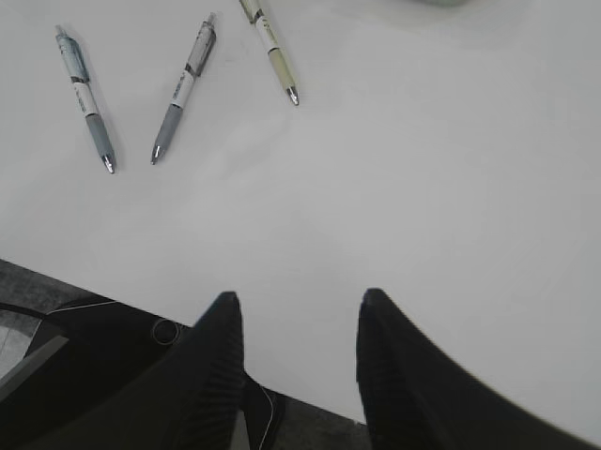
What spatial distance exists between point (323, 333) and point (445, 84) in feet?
0.807

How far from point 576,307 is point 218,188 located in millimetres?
319

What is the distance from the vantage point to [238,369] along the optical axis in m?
0.109

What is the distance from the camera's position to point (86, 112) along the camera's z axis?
404 millimetres

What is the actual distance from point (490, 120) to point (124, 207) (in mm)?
332

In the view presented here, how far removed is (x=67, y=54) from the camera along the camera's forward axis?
41.4 centimetres

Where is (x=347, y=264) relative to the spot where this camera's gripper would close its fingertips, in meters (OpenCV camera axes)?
(0.040, 0.024, 0.273)

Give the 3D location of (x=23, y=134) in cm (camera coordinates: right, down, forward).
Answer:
(-24.8, -6.5, 41.2)

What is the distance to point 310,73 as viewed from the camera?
0.421m

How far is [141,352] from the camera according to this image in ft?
2.907

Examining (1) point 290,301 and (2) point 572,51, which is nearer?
(1) point 290,301

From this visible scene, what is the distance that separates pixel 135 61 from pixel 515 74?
344 millimetres

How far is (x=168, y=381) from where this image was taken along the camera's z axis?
0.256 ft

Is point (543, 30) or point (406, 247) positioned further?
point (543, 30)

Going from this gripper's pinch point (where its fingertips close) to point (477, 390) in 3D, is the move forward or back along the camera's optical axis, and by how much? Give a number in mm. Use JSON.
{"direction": "back", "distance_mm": 47}

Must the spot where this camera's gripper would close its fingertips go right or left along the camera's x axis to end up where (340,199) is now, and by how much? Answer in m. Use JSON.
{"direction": "right", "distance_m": 0.035}

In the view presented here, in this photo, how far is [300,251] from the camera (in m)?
0.396

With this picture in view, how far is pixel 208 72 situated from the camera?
0.421 metres

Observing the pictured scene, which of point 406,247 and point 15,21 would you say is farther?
point 15,21

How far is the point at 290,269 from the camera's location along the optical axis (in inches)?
15.49

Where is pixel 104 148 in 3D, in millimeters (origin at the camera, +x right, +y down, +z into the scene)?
(-170, -51, 400)

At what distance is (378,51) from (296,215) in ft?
0.557

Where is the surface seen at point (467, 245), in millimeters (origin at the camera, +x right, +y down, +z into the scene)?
(141, 32, 396)

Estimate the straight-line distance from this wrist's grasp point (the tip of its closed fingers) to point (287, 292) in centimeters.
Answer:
27.4

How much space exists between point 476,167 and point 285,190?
0.170 m
